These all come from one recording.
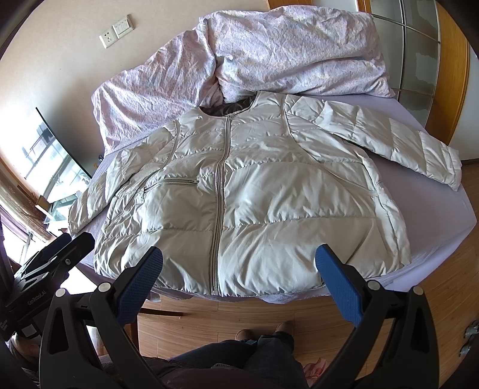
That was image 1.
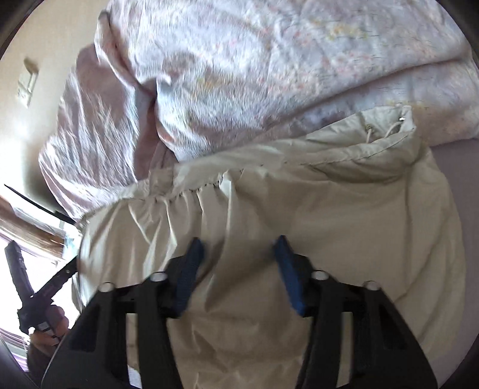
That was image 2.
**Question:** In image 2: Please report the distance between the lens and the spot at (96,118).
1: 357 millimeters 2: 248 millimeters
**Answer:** 2: 248 millimeters

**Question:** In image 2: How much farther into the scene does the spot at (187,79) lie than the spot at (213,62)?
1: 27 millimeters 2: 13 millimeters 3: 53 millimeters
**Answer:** 1: 27 millimeters

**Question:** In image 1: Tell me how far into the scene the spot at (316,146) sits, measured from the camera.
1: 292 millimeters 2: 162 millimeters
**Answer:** 1: 292 millimeters

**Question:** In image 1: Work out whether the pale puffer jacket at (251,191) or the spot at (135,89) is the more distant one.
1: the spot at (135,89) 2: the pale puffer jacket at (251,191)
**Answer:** 1: the spot at (135,89)

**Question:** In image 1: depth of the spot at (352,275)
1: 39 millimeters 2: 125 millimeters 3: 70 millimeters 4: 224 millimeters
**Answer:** 3: 70 millimeters

